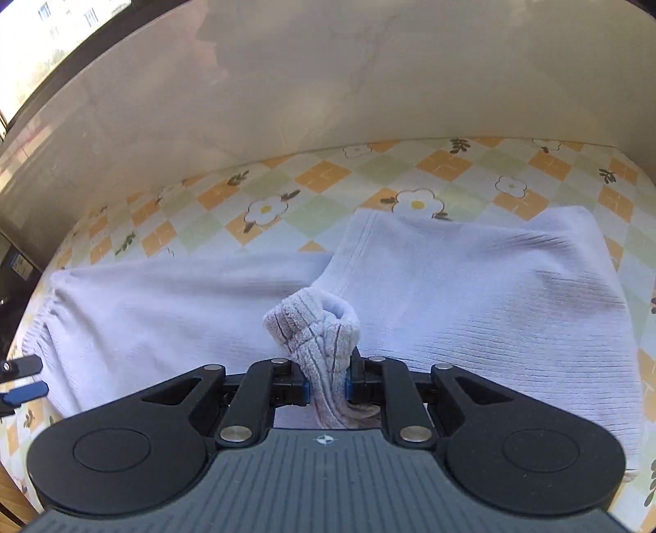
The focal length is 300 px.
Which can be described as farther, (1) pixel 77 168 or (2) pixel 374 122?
(1) pixel 77 168

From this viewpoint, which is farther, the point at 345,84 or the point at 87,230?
the point at 87,230

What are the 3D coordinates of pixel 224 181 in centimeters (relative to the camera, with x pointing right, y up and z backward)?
(-14.8, 13.5, -42.7)

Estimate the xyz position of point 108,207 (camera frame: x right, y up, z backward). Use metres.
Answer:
(-0.452, 0.138, -0.520)

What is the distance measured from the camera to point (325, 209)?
0.337 meters

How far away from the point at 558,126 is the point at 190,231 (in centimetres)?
55.1

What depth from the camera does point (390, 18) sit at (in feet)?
0.835

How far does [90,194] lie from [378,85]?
627 millimetres

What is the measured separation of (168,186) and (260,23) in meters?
0.319

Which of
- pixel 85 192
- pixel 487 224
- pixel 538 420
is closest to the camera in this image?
pixel 538 420

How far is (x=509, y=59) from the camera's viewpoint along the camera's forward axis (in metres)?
0.261

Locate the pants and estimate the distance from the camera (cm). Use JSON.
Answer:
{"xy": [316, 340], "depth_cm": 11.7}

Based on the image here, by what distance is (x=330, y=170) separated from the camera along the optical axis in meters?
0.377

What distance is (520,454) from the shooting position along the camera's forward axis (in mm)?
43

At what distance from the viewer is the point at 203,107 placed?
1.236ft

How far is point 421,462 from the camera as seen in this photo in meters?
0.047

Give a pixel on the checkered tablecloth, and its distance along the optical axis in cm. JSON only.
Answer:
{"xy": [328, 181], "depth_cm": 36.7}

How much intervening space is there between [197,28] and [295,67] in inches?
5.67

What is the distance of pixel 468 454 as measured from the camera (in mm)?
47
